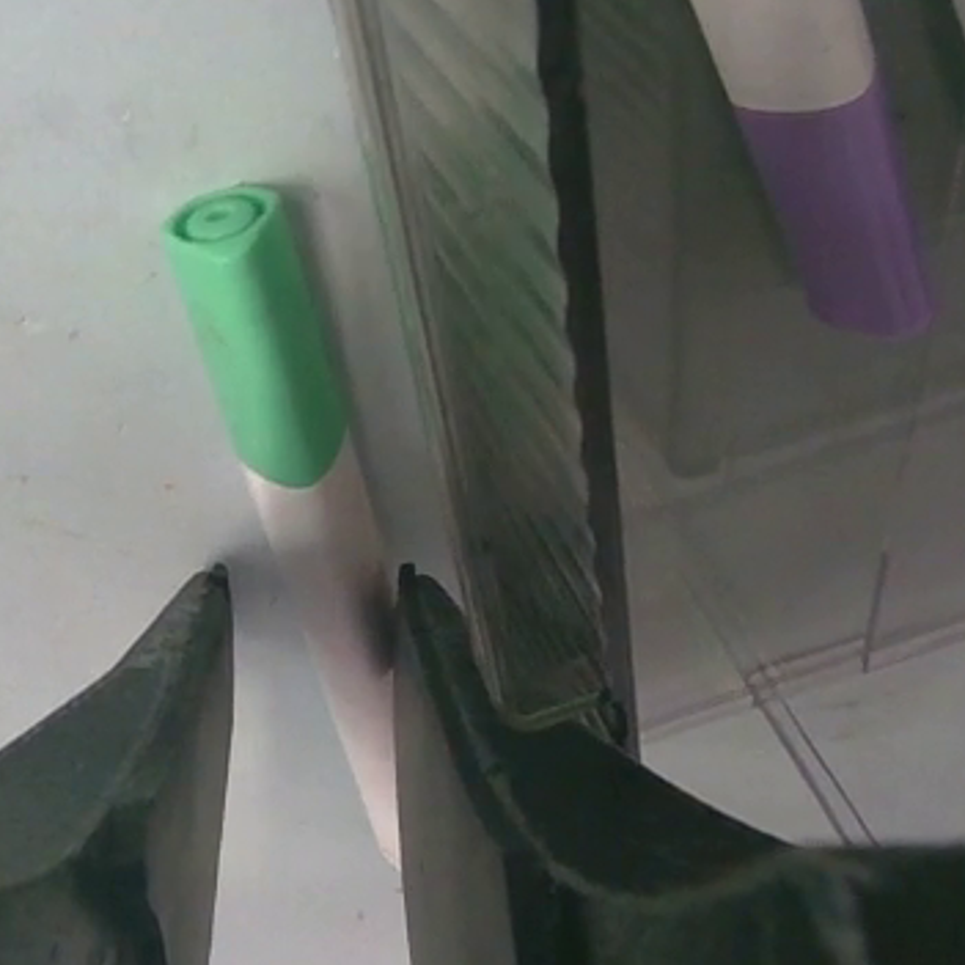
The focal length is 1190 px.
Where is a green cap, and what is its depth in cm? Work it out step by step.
Pixel: (237, 262)
Edge pixels: (204, 357), (319, 320)
Span in pixels = sqrt((319 - 204)^2 + (357 - 320)^2) = 121 px
True span ≈ 1.2 cm
Distance from the camera = focal length * true span / span in pixels = 1190 * 1.2 / 121 = 11.8 cm
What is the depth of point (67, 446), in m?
0.13
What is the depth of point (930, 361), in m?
0.15
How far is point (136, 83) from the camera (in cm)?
10.8
